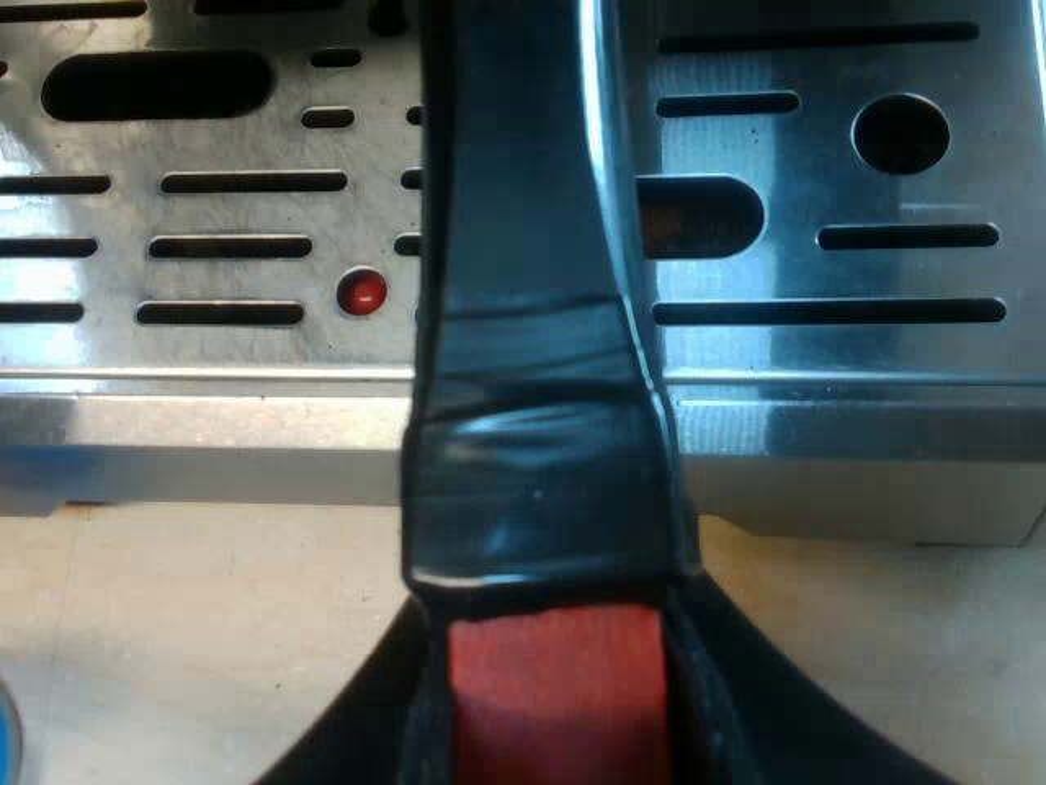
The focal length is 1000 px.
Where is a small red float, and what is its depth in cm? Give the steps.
Position in the image: (362, 293)
Edge pixels: (335, 291), (386, 291)
Span in pixels = 386 - 335 = 51 px
True span ≈ 1.1 cm
Distance = focal length * true span / span in pixels = 1000 * 1.1 / 51 = 21.6 cm
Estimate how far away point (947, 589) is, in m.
0.232
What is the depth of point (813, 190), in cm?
20.4
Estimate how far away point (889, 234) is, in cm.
19.9
